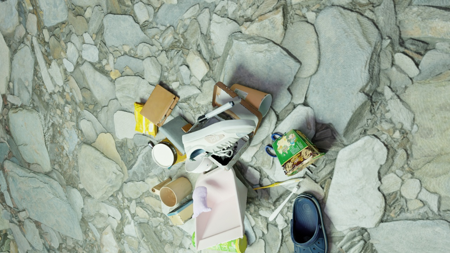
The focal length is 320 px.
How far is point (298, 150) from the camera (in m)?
0.890
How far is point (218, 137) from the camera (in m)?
0.882
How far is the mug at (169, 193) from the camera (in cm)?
125.5
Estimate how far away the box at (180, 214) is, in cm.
122.5
